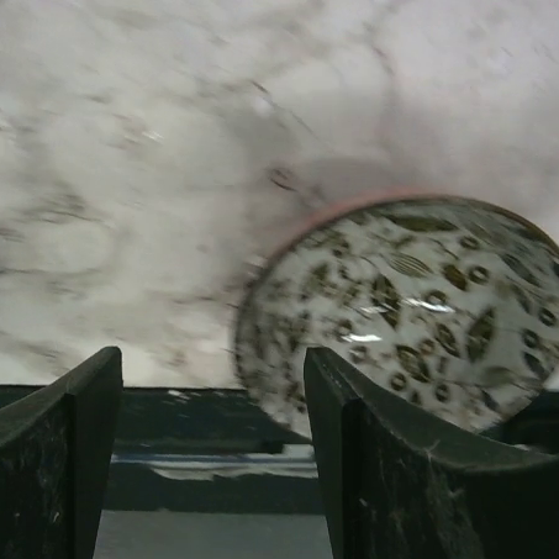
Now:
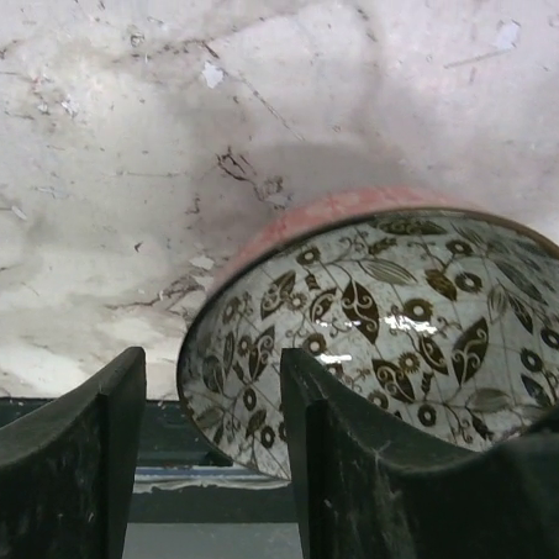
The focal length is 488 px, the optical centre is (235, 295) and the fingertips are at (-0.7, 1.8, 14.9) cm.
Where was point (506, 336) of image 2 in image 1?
[509, 320]
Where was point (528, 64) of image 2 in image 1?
[521, 84]
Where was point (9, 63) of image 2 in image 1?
[108, 106]
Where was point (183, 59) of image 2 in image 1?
[239, 96]
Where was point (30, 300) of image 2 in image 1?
[113, 297]
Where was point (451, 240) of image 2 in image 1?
[461, 235]
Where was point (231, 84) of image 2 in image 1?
[278, 113]
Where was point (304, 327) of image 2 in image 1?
[335, 313]
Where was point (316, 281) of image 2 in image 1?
[346, 272]
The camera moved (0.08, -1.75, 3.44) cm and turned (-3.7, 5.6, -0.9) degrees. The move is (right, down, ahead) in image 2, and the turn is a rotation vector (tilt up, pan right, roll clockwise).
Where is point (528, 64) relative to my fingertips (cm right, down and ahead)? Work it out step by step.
In image 1: (521, 84)
Lens distortion: small
Without the rotation = (521, 84) rotated by (3.7, -5.6, 0.9) degrees = (471, 62)
Disparity in x = 471 - 528 = -57 px
Pixels from centre = 471 - 235 = 236 px
Depth = (focal length * move right - pixels from centre * move ahead) / disparity = (488 * 0.08 - 236 * 3.44) / (-57) = (39.04 - 811.84) / (-57) = -772.8 / (-57) = 13.6 cm
Right of the camera = (x - centre x) * depth / focal length = (528 - 235) * 13.6 / 488 = 8.2 cm
Down from the camera = (y - centre y) * depth / focal length = (64 - 295) * 13.6 / 488 = -6.4 cm
Offset = (right, down, depth) - fingertips = (8.2, -6.4, 13.6) - (-0.7, 1.8, 14.9) = (8.9, -8.2, -1.3) cm
Would closing now pinch that exact spot? no
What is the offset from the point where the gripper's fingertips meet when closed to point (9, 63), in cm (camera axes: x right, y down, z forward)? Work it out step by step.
In image 1: (108, 106)
Lens distortion: small
Without the rotation = (108, 106) rotated by (3.7, -5.6, 0.9) degrees = (55, 60)
Disparity in x = 55 - 9 = 46 px
Pixels from centre = 55 - 235 = -180 px
Depth = (focal length * move right - pixels from centre * move ahead) / disparity = (488 * 0.08 - (-180) * 3.44) / 46 = (39.04 - (-619.2)) / 46 = 658.24 / 46 = 14.3 cm
Right of the camera = (x - centre x) * depth / focal length = (9 - 235) * 14.3 / 488 = -6.6 cm
Down from the camera = (y - centre y) * depth / focal length = (63 - 295) * 14.3 / 488 = -6.8 cm
Offset = (right, down, depth) - fingertips = (-6.6, -6.8, 14.3) - (-0.7, 1.8, 14.9) = (-5.9, -8.6, -0.6) cm
Would closing now pinch that exact spot? no
